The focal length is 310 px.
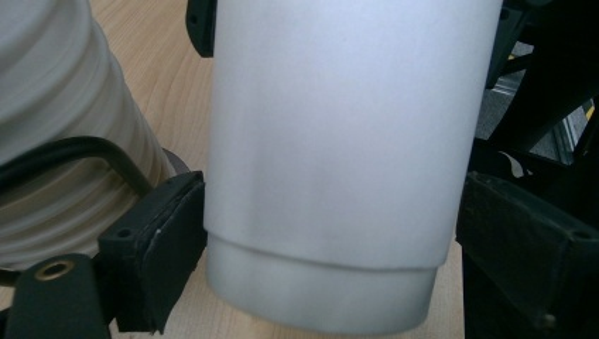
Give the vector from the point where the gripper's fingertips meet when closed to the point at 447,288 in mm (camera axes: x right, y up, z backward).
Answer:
(87, -71, -87)

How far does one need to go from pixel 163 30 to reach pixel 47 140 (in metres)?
0.25

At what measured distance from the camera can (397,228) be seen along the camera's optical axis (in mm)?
64

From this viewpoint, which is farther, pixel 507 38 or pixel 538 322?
pixel 507 38

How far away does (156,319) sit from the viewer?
67 mm

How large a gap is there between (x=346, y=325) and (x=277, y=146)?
4.9 centimetres

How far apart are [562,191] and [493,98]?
2.808ft

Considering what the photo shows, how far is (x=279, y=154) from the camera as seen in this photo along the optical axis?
6.3 cm

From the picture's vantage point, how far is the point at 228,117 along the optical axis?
6.9cm

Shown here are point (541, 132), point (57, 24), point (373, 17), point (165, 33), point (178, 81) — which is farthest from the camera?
point (541, 132)

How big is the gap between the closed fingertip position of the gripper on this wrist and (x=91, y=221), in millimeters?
92

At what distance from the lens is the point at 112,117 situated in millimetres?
106

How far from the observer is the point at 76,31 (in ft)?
0.28

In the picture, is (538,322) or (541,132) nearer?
(538,322)

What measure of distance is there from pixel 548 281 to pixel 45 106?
0.13 meters

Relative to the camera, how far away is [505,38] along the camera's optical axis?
0.10 meters

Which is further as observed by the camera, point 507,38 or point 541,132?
point 541,132

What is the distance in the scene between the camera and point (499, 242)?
0.249 ft

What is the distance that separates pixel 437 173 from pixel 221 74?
5.3 cm

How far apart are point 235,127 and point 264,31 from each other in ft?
0.07

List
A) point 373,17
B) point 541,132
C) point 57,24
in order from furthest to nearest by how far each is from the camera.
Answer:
1. point 541,132
2. point 57,24
3. point 373,17

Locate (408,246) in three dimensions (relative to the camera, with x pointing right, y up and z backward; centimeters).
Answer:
(2.3, -1.6, -6.5)

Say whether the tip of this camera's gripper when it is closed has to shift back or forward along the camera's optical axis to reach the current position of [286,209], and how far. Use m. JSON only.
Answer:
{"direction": "back", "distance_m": 0.049}

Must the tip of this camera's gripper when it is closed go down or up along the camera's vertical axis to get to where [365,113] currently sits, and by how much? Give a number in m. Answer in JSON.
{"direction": "up", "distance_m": 0.018}

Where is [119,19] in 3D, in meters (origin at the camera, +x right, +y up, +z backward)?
(-0.174, 0.145, -0.293)

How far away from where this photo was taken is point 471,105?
6.8 cm

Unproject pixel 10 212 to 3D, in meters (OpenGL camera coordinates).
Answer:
(-0.088, -0.013, -0.093)
